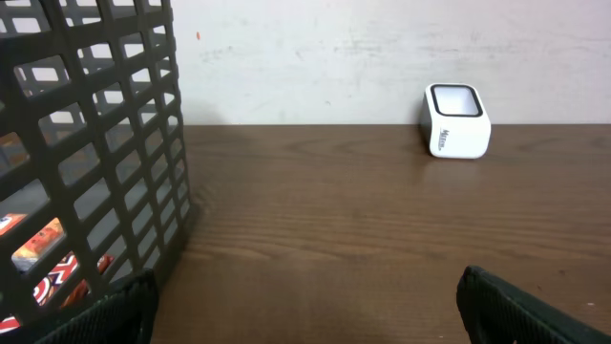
Operator: How far is the surface at (511,49) from me, looking through this camera (inches)? Return JSON.
Robot: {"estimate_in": 21.2}
Operator: Tell me by how much the surface at (596,284) is farther from the camera than the surface at (73,51). Report lengths in inches. Return JSON.
Robot: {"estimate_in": 5.8}
Operator: Looking at this photo, what's the depth of the surface at (4,115) (inches)? Return JSON.
Robot: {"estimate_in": 4.5}
Operator: Which is closest to the camera between the surface at (464,235) and the surface at (409,170)? Return JSON.
Robot: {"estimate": "surface at (464,235)"}
